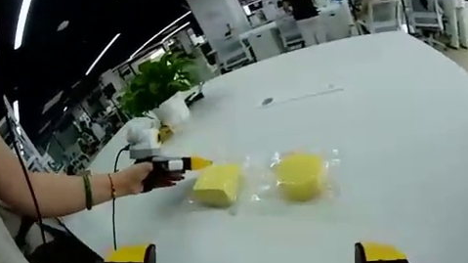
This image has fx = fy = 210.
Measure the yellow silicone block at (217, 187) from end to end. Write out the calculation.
Actual size: about 8.7 cm
Edges: (217, 164), (217, 206)
Size in the image = 206 - 164 = 42 px
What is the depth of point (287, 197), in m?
0.34
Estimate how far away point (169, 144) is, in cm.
76.4
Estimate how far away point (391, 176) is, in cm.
27.6
